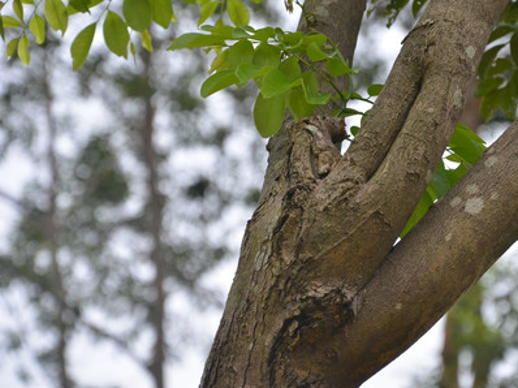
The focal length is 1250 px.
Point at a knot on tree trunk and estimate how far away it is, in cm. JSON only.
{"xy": [315, 146], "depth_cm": 133.4}
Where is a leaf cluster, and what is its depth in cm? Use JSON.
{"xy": [270, 68], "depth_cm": 138.6}
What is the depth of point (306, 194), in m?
1.287
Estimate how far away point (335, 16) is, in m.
1.607
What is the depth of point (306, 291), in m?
1.249
